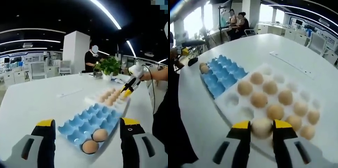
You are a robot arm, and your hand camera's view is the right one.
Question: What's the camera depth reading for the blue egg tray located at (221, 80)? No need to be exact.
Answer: 0.23m

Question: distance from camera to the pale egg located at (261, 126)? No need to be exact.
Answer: 0.09m

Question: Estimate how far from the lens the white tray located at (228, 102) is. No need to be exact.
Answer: 0.18m

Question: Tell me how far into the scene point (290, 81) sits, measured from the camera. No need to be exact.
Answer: 0.23m

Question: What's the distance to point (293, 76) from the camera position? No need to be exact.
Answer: 0.29m

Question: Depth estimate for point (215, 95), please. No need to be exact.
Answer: 0.20m

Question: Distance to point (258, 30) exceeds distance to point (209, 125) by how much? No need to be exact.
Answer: 2.81m

